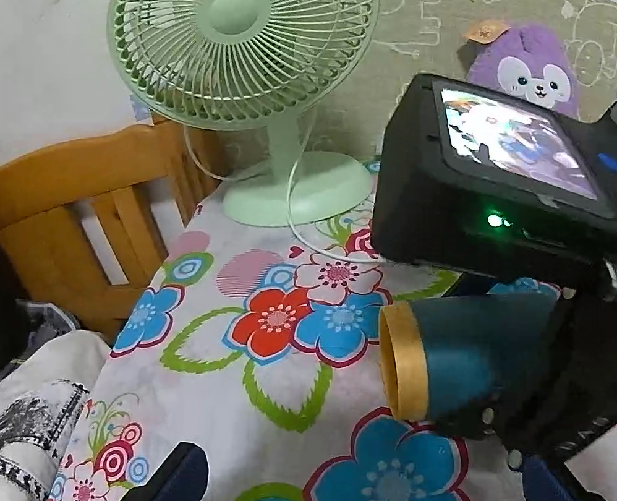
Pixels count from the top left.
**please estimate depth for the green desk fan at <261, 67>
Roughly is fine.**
about 27 cm

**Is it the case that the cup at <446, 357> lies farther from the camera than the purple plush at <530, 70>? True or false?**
false

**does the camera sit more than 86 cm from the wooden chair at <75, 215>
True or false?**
false

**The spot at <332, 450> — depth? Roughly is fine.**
about 18 cm

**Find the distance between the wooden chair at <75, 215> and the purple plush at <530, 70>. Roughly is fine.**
about 72 cm

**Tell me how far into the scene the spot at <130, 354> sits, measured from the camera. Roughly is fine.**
about 27 cm

